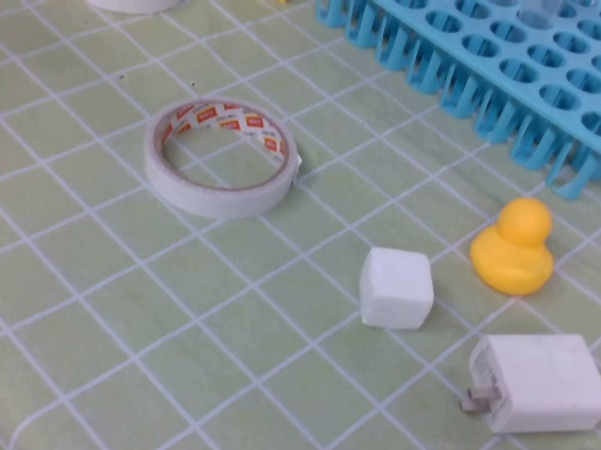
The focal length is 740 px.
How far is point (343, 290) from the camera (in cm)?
42.7
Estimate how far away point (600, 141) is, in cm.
46.9
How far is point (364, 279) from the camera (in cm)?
41.5
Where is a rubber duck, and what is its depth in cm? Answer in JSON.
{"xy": [514, 248], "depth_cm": 43.5}
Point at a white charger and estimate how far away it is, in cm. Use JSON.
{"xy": [541, 383], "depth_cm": 37.0}
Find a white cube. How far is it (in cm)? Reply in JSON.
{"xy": [398, 287], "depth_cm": 39.8}
